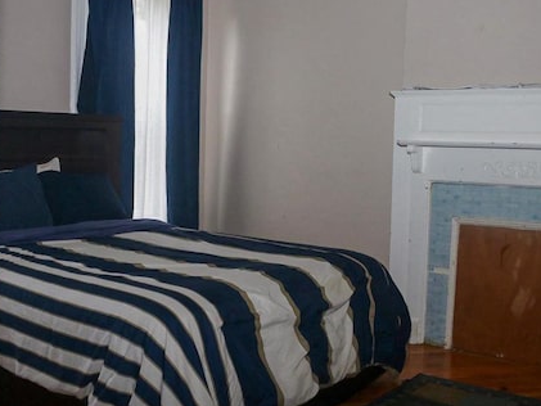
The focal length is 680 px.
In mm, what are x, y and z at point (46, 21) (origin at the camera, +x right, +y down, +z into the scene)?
(-1348, -1097, 4139)

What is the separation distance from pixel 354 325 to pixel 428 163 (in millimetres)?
1450

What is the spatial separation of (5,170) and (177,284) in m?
1.92

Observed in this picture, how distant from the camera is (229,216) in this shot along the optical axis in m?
5.04

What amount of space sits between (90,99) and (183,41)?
0.85 m

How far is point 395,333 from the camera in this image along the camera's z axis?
10.2 feet

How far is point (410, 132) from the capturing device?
3.99 m

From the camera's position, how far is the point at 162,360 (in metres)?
2.08

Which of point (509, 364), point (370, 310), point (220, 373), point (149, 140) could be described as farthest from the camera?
point (149, 140)

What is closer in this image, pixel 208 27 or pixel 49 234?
pixel 49 234

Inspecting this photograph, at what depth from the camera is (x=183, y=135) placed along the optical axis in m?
4.82

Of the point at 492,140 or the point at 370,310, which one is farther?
the point at 492,140

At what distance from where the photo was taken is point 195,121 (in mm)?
4904

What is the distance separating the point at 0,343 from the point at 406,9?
9.50ft

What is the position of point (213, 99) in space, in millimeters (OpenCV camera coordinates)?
(-420, -769, 5068)

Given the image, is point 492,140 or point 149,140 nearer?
point 492,140

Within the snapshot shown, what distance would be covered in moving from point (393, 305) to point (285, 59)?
2153 mm

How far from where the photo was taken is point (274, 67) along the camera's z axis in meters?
4.70

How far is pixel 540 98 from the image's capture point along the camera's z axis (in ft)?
11.7

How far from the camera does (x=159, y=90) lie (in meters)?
4.75

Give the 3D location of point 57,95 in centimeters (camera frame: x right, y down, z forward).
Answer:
(-132, -66, 424)

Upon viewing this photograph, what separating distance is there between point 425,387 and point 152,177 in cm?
244

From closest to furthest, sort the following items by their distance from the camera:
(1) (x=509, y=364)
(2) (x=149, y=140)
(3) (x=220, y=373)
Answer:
1. (3) (x=220, y=373)
2. (1) (x=509, y=364)
3. (2) (x=149, y=140)
